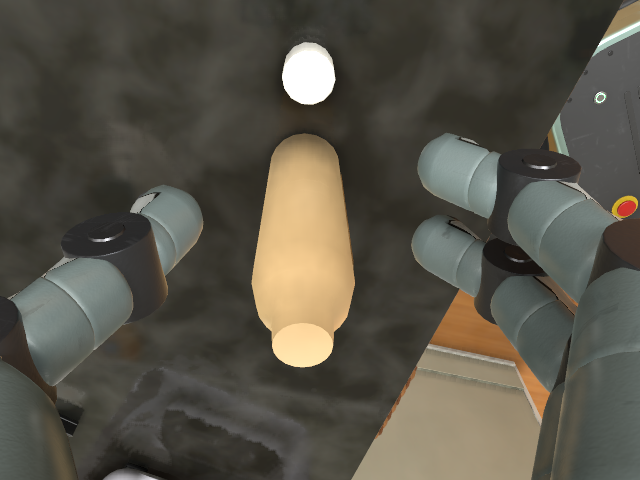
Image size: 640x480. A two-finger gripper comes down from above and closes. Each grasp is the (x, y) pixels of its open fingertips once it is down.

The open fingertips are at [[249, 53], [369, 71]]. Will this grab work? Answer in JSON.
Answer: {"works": true}

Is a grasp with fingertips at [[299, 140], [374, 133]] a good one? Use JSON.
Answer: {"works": false, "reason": "misses"}

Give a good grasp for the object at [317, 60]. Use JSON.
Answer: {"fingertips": [[269, 65], [348, 68]]}

